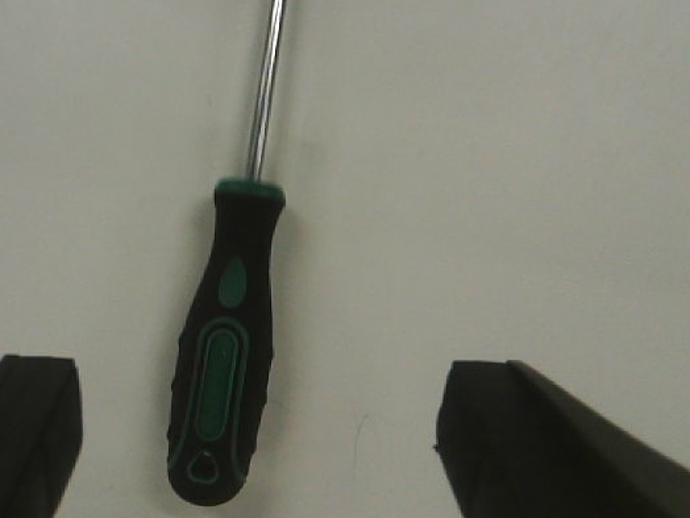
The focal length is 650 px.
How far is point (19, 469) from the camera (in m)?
0.083
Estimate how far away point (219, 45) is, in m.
0.254
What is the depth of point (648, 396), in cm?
23.8
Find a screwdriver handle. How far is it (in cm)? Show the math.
Location: (225, 352)
Endpoints: (200, 504), (253, 180)
Apparent size = sqrt((253 - 200)^2 + (504 - 180)^2) = 328 px
Actual size: about 10.7 cm
Distance = focal length * actual size / apparent size = 650 * 10.7 / 328 = 21.2 cm
